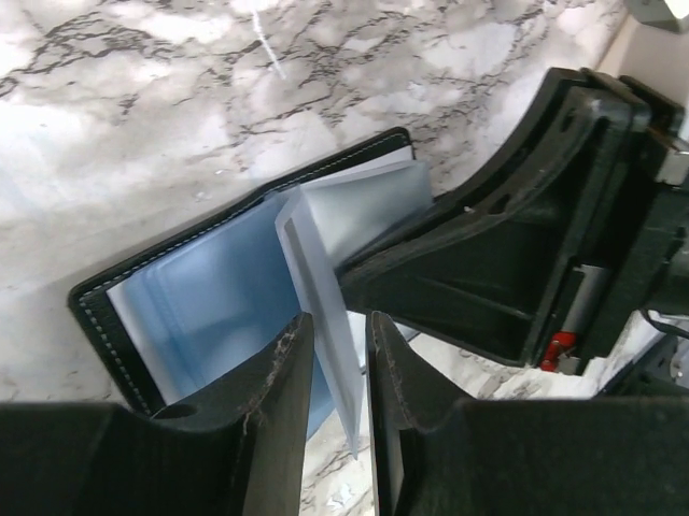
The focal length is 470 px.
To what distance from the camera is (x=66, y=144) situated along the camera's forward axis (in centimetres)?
14.6

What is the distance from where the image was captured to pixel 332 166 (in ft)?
0.650

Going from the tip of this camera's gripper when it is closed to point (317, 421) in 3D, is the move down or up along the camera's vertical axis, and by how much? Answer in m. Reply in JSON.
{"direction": "down", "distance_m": 0.051}

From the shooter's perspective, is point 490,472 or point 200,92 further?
point 200,92

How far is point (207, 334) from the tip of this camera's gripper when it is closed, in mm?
53

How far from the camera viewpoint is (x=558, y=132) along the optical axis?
13.9 centimetres

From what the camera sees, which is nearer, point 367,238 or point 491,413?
point 491,413

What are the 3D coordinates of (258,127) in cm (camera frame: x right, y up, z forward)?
(-3.3, 5.0, 18.1)

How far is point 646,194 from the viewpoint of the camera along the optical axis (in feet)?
0.427

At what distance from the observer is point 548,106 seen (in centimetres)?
16.2

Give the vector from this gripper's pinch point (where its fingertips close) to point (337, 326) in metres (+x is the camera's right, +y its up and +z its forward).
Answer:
(-0.002, -0.006, 0.036)

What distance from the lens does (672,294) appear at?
0.150m

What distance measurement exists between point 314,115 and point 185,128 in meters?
0.054

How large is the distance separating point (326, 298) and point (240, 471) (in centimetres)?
11.9

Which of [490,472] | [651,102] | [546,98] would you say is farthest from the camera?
[546,98]

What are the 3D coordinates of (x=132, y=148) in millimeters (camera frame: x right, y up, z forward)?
(-70, 36, 157)

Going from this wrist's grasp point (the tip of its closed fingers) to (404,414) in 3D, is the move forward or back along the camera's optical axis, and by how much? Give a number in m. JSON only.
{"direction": "back", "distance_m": 0.079}

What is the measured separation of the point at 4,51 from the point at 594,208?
176mm

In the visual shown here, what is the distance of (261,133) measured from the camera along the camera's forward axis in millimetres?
182

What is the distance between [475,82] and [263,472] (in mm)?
232

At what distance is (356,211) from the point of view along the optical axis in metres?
0.197

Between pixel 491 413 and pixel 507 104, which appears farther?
pixel 507 104

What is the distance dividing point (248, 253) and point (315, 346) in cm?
4.2

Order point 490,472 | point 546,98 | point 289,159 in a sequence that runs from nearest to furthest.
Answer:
point 490,472 → point 546,98 → point 289,159

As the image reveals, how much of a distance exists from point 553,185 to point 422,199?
74 millimetres

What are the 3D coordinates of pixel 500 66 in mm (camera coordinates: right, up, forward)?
(88, 108, 259)

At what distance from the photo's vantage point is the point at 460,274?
0.570ft
